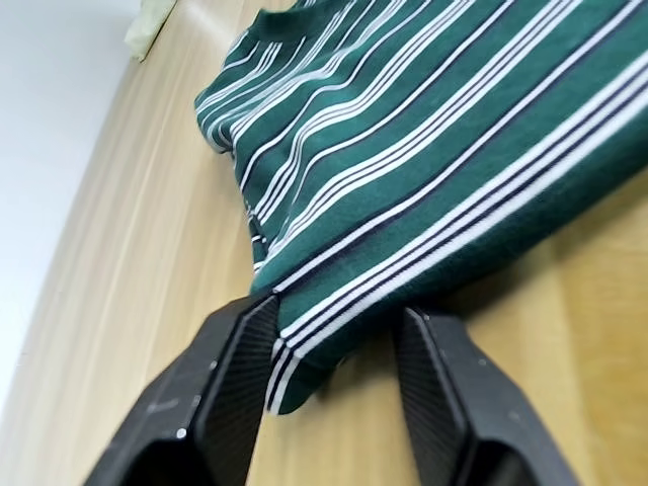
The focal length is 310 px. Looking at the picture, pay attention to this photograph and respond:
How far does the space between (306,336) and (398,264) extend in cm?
3.4

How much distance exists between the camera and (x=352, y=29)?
0.156 m

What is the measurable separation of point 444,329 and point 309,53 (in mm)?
172

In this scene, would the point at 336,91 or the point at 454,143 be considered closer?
the point at 454,143

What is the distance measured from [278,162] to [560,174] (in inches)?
4.21

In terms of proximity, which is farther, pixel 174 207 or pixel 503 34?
pixel 174 207

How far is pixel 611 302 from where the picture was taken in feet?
0.229

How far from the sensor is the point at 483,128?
0.276 feet

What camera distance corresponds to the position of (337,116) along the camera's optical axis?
4.89 inches

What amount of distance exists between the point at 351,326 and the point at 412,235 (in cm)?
3.0

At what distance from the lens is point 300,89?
14.6 centimetres

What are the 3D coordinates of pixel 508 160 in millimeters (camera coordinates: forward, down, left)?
(76, -25, -45)

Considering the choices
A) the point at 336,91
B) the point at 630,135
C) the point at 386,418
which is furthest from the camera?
the point at 336,91

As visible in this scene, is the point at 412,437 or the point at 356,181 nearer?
the point at 412,437

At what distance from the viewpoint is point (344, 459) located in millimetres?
96

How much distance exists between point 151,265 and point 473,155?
0.807ft

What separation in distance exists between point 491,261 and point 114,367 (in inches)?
10.42

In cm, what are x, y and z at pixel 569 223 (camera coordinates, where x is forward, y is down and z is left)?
(7.5, -0.9, -5.9)

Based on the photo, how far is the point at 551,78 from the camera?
0.077 meters

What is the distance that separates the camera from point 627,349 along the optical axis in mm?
66

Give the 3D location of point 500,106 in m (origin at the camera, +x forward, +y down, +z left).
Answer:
(0.083, -0.042, -0.047)

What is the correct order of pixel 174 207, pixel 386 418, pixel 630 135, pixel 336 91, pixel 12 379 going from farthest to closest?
pixel 12 379 > pixel 174 207 > pixel 336 91 > pixel 386 418 > pixel 630 135

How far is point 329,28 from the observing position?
0.169 metres
